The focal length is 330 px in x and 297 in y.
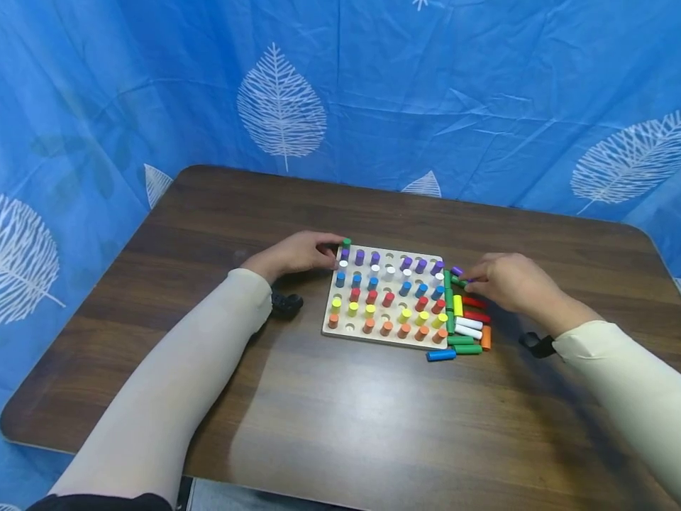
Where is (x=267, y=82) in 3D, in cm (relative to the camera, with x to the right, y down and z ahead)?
(-12.0, -31.3, 54.1)

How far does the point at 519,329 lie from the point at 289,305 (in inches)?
14.49

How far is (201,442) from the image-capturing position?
1.363ft

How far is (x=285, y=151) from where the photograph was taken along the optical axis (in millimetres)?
670

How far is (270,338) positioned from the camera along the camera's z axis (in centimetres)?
50.8

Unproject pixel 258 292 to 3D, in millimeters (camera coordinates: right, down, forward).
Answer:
(-111, 55, 443)

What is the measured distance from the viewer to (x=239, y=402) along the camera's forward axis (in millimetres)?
444

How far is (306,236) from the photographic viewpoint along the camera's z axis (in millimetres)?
538

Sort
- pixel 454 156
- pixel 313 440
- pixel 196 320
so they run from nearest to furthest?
pixel 196 320 → pixel 313 440 → pixel 454 156

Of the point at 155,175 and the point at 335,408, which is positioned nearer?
the point at 335,408

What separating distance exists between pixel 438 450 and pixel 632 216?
2.143 feet

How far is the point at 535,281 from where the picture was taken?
44.3 centimetres

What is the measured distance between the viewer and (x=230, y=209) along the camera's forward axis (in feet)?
2.160

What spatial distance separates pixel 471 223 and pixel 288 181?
1.339 feet

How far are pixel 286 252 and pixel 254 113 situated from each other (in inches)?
11.82

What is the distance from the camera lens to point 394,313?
0.532 m

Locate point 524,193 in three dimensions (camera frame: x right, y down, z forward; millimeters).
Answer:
(376, -141, 688)

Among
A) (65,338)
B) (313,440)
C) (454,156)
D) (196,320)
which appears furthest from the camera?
(454,156)

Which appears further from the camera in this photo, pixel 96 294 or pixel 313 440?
pixel 96 294

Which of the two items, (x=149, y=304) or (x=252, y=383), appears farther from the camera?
(x=149, y=304)

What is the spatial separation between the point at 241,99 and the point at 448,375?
1.984 ft

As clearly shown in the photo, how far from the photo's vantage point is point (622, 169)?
0.599 meters

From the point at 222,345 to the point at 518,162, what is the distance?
24.11 inches
